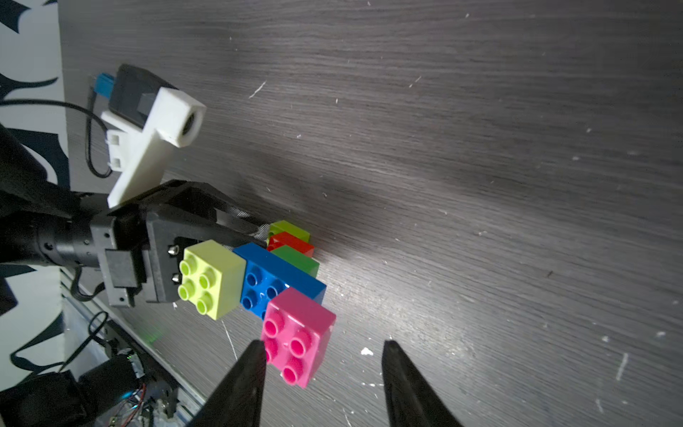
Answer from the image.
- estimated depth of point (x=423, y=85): 16.2 cm
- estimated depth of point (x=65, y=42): 38.7 cm
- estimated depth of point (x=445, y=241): 16.8 cm
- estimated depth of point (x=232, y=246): 17.7 cm
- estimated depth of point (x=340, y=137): 19.3 cm
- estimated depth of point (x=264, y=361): 8.4 cm
